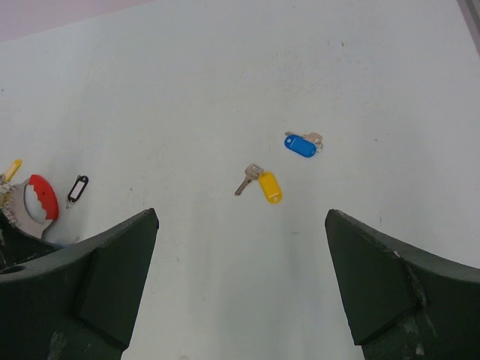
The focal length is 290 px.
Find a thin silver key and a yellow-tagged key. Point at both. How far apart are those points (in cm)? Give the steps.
Thin silver key: at (253, 170), depth ~ 42.3 cm
Yellow-tagged key: at (268, 184), depth ~ 40.6 cm
Gap across the image ~ 2.8 cm
Depth gap = 42.3 - 40.6 = 1.7 cm
Straight-line distance = sqrt(gap across the image**2 + depth gap**2) = sqrt(2.8**2 + 1.7**2) = 3.3 cm
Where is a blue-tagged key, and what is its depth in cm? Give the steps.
Position in the image: (295, 142)
Edge pixels: (285, 138), (315, 153)
Apparent span = sqrt((315 - 285)**2 + (153 - 138)**2) = 34 px
True span ~ 4.8 cm
Depth = focal length * true span / apparent span = 290 * 4.8 / 34 = 40.9 cm
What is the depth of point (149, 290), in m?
0.40
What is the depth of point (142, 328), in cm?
38.3
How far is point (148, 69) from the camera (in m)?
0.56
